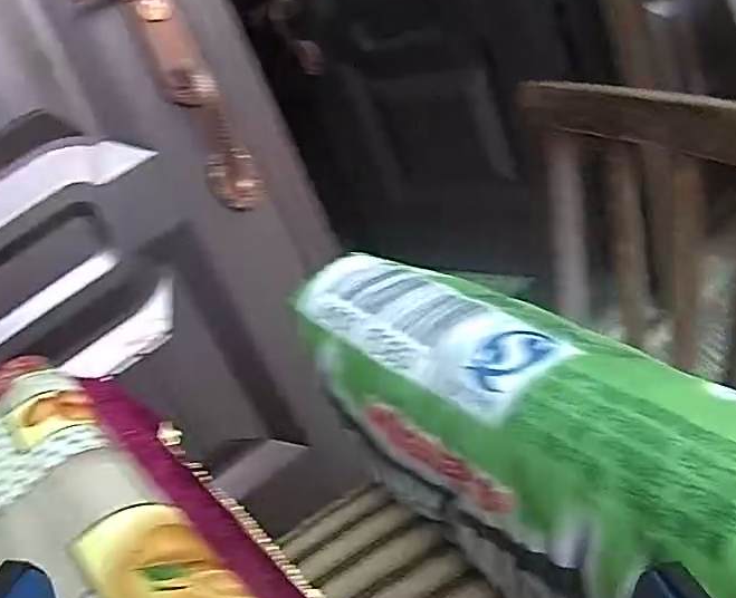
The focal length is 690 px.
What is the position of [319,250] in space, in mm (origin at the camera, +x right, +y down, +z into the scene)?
(-82, -84, 1178)

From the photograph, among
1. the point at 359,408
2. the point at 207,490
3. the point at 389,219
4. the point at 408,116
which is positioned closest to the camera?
the point at 207,490

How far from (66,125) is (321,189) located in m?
1.331

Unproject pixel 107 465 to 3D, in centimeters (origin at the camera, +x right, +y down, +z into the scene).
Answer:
(-20.5, 12.9, 50.3)

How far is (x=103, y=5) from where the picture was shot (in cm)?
88.8

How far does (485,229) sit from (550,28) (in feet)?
2.104

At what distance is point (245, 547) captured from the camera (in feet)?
1.407

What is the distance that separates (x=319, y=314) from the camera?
63.4 cm

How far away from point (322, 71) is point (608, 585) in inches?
71.62

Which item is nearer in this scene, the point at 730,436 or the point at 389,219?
the point at 730,436

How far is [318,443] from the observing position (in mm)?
1284

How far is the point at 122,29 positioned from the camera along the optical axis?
0.915 metres

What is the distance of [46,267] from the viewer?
0.937 m

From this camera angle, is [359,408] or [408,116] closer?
[359,408]

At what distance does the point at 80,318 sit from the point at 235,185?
0.315 meters

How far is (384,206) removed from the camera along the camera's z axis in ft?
6.889

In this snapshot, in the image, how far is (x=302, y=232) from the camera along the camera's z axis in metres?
1.151

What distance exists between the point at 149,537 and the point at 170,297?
690mm

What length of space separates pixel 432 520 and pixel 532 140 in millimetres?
339

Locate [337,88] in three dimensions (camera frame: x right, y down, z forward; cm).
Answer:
(-8.4, -61.5, 194.2)

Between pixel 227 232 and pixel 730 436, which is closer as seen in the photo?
pixel 730 436

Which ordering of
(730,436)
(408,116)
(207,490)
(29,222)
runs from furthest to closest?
(408,116) > (29,222) > (207,490) > (730,436)

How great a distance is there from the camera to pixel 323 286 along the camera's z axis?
2.154 ft
